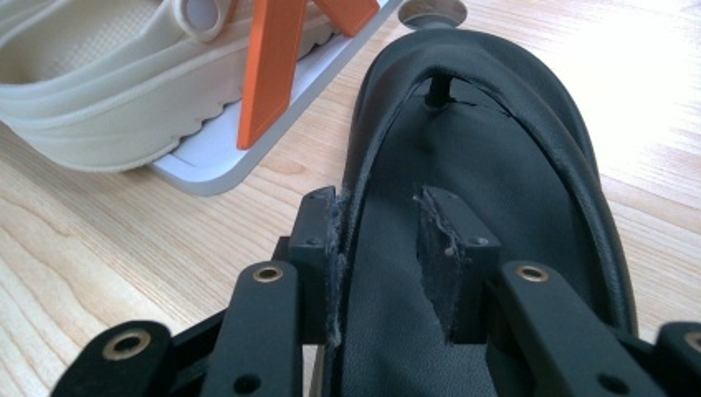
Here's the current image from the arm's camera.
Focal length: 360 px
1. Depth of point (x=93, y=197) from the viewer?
About 20.0 cm.
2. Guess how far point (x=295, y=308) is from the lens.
About 6.2 cm.
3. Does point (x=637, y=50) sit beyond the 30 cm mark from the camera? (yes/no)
No.
